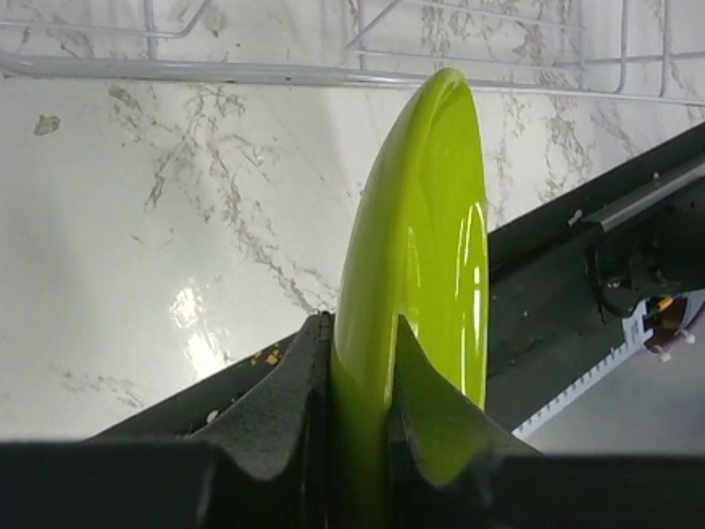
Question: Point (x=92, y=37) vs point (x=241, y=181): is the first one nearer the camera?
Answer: yes

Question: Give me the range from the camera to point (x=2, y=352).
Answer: about 10.6 inches

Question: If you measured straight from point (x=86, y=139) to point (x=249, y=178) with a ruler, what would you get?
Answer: about 3.2 inches

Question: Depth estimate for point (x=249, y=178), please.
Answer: about 12.7 inches

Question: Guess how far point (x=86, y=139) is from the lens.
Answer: about 10.9 inches

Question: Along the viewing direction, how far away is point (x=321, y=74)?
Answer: about 13.4 inches

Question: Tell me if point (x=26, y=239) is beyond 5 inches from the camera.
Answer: yes

